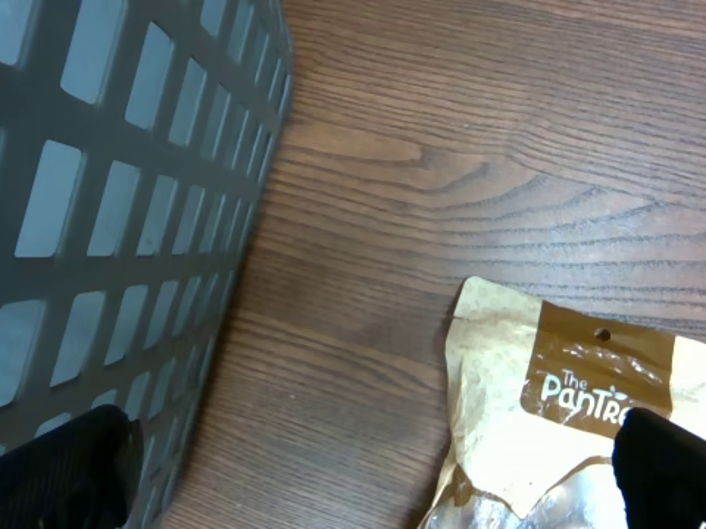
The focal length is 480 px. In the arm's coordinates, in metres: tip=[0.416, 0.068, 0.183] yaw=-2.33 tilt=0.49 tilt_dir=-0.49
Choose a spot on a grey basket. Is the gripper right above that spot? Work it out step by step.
Grey basket: at (90, 112)
Going straight down, the gripper lands at: (404, 329)
Gap right in the image ~ -0.067 m
Gap up in the image ~ 0.070 m
Image right, in the arm's axes = (cos(yaw), sin(yaw)) = (cos(-2.33), sin(-2.33)) = (-0.688, -0.725)
Image up, in the arm's axes = (-sin(yaw), cos(yaw)) = (0.725, -0.688)
Move = gap right * image right + gap up * image up = -0.067 * (-0.688, -0.725) + 0.070 * (0.725, -0.688) = (0.097, 0.000) m
Target = tip + move = (0.416, 0.068) + (0.097, 0.000) = (0.513, 0.068) m
Length of the move = sqrt(0.097**2 + 0.000**2) = 0.097 m
Lined up (within 0.02 m)? 0.097 >= 0.02, so no
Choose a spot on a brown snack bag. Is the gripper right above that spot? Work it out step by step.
Brown snack bag: at (555, 368)
Going straight down, the gripper lands at: (404, 329)
Gap right in the image ~ 0.077 m
Gap up in the image ~ -0.015 m
Image right, in the arm's axes = (cos(yaw), sin(yaw)) = (cos(-2.33), sin(-2.33)) = (-0.688, -0.725)
Image up, in the arm's axes = (-sin(yaw), cos(yaw)) = (0.725, -0.688)
Move = gap right * image right + gap up * image up = 0.077 * (-0.688, -0.725) + (-0.015) * (0.725, -0.688) = (-0.064, -0.046) m
Target = tip + move = (0.416, 0.068) + (-0.064, -0.046) = (0.352, 0.022) m
Length of the move = sqrt((-0.064)**2 + (-0.046)**2) = 0.079 m
Lined up (within 0.02 m)? 0.079 >= 0.02, so no
